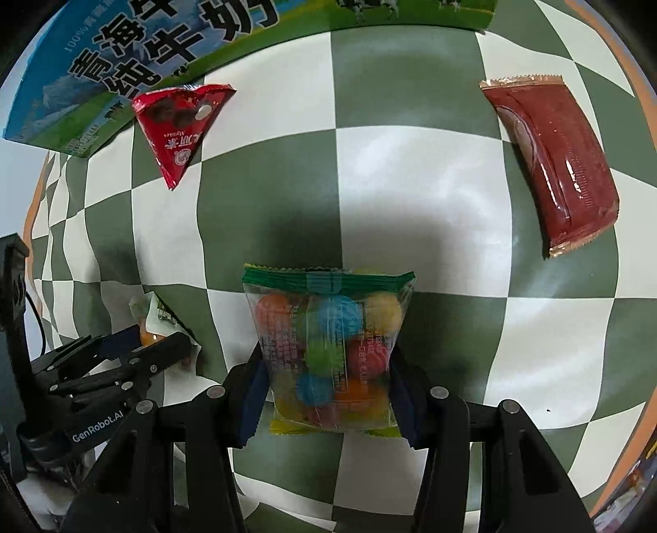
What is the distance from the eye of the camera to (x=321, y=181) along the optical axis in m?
0.112

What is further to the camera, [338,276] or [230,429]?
[338,276]

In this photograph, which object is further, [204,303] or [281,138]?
[204,303]

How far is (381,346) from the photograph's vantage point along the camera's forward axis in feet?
0.314

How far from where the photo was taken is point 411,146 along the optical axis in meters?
0.099

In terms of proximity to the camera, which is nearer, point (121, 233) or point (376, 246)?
point (376, 246)

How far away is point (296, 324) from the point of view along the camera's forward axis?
0.097m

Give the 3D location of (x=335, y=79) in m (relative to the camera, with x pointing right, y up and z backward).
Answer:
(0.004, 0.101, -0.100)

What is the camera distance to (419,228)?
107mm

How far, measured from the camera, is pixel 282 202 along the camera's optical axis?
11.9cm

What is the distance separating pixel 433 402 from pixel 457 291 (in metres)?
0.056

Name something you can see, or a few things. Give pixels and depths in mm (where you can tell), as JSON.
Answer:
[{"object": "red triangular packet", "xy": [181, 123]}, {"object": "milk carton", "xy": [136, 62]}, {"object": "checked cloth", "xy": [411, 197], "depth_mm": 105}, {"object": "dark red sachet", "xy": [550, 164]}]

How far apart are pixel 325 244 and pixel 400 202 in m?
0.040

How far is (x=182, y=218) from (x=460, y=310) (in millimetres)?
165

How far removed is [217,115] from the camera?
0.120 meters

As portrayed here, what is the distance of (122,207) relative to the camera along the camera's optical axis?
0.150 m

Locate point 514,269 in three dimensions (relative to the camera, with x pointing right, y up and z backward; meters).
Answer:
(0.090, 0.004, -0.098)

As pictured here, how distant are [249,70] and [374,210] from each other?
0.116 meters
